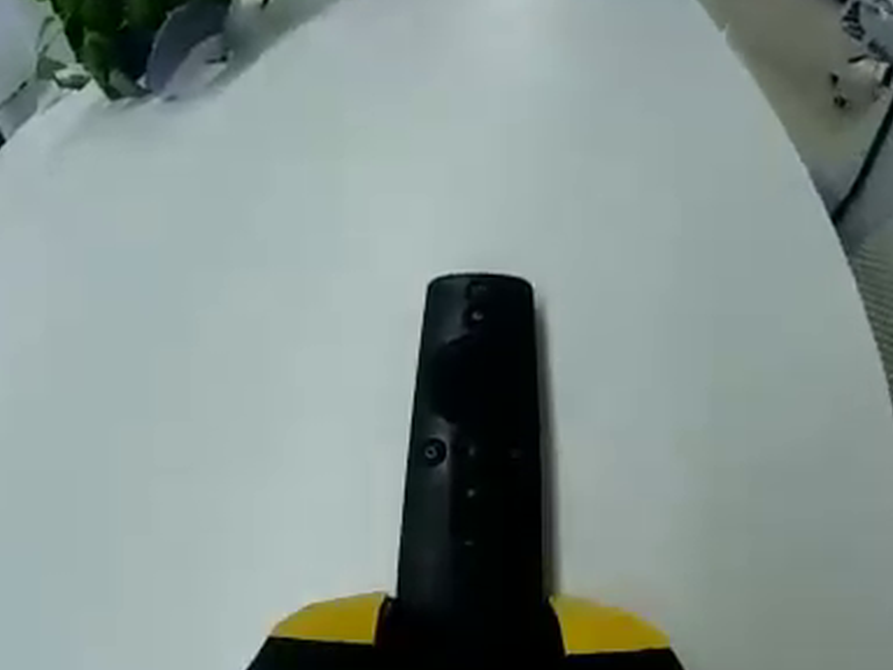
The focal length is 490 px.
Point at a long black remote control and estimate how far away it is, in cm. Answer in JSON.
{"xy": [463, 622], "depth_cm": 10.0}
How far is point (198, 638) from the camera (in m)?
0.124
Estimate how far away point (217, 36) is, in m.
0.347
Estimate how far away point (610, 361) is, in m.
0.164
